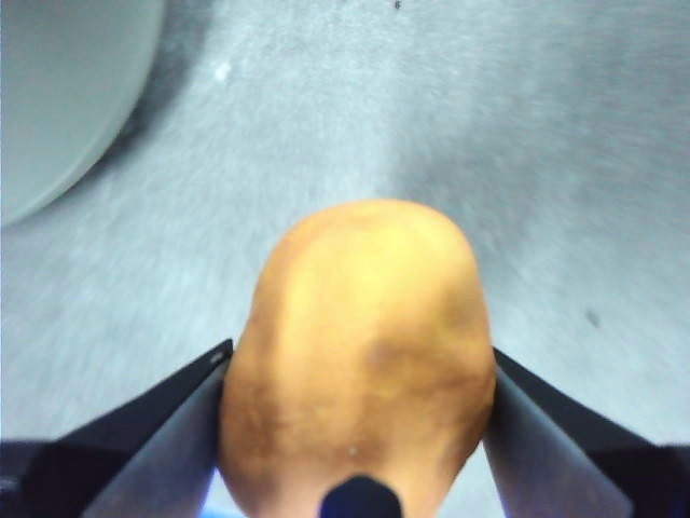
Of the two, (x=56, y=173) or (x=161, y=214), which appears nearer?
(x=56, y=173)

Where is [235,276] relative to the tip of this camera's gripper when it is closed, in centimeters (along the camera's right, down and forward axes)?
(-5.8, -1.6, 10.5)

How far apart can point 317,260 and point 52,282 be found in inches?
8.56

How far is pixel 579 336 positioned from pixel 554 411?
139mm

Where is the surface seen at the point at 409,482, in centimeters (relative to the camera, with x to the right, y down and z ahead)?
(1.0, 3.9, 8.4)

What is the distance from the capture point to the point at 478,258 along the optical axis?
222mm

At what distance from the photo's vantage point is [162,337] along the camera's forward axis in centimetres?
24.5

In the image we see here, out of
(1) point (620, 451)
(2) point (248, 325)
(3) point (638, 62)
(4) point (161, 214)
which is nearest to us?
(1) point (620, 451)

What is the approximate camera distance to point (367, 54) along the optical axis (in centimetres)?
22.5

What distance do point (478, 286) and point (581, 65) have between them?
15.3 centimetres

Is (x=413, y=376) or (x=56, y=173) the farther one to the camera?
(x=56, y=173)

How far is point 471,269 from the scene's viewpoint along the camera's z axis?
0.347ft

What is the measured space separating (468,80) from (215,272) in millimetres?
150

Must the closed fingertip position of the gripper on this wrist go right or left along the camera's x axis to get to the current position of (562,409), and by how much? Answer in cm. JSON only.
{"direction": "right", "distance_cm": 4.0}

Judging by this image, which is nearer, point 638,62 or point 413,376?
point 413,376

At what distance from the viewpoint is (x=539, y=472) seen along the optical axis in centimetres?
9.3

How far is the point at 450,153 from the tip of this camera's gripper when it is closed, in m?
0.123

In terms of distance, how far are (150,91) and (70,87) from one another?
2.32 inches

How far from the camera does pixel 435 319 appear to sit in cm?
9.2

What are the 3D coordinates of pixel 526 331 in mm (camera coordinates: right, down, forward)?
(78, 34, 220)

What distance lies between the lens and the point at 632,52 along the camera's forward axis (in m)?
0.209

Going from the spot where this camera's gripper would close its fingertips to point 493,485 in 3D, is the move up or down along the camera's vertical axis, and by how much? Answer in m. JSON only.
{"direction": "down", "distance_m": 0.077}

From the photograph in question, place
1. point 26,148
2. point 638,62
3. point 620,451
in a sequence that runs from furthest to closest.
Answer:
point 638,62
point 26,148
point 620,451

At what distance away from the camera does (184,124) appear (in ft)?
0.784

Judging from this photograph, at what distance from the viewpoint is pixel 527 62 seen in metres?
0.215

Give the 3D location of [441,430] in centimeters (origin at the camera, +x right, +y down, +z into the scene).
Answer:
(1.6, 3.2, 8.9)
